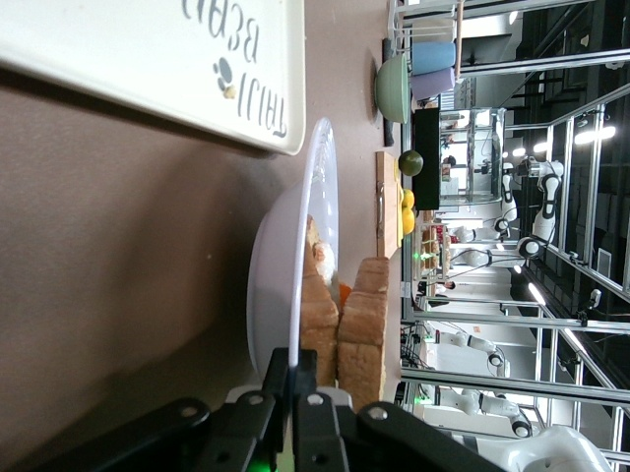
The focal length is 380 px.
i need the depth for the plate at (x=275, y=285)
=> 166 mm.
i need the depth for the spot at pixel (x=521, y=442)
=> 646 mm.
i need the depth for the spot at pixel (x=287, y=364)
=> 147 mm.
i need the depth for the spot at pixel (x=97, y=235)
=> 140 mm.
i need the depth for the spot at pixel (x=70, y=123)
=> 129 mm.
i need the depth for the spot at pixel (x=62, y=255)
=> 126 mm.
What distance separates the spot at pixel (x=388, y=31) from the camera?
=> 929 mm.
